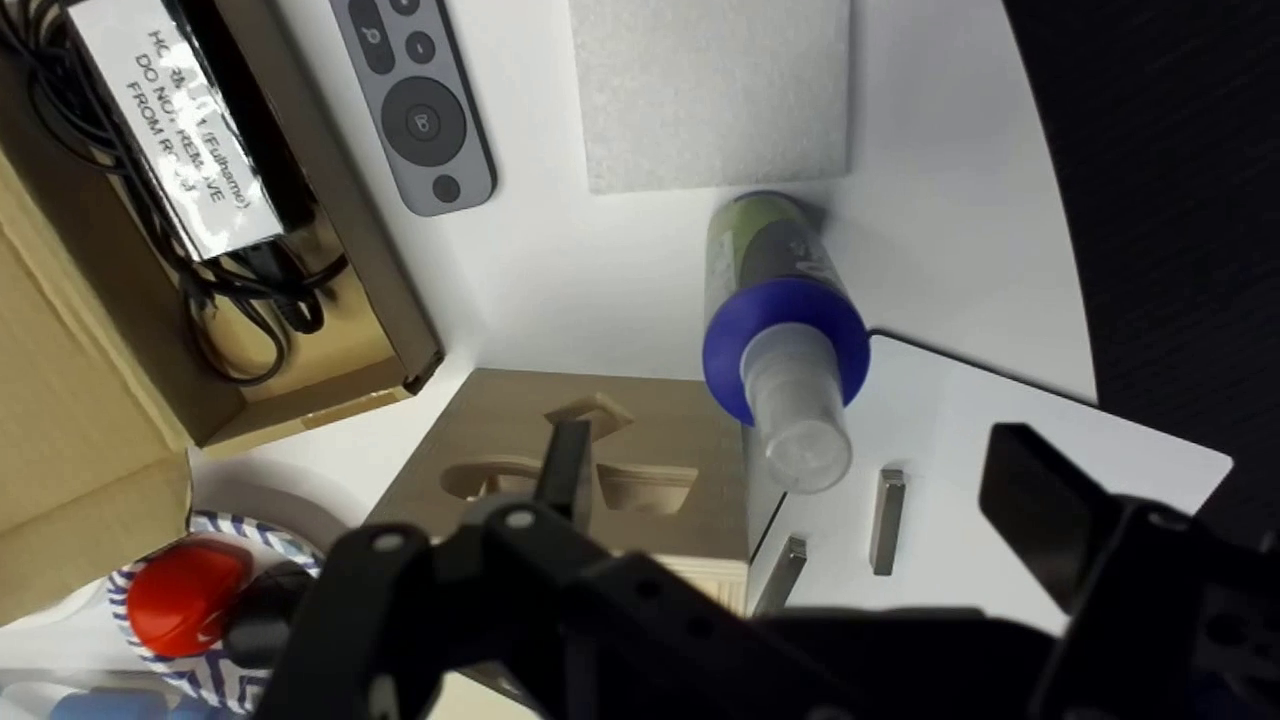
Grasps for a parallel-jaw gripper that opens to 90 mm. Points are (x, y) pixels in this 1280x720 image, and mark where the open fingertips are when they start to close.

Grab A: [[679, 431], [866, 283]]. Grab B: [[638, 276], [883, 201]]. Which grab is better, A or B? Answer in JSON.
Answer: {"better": "A", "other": "misses"}

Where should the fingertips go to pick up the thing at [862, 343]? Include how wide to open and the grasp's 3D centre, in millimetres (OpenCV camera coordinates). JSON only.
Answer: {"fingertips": [[706, 396], [877, 358]], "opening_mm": 47, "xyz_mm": [39, 4, 199]}

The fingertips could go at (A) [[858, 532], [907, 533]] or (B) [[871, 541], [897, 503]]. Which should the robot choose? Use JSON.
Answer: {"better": "A", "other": "too_narrow"}

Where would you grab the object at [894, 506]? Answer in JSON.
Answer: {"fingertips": [[853, 521], [914, 523]]}

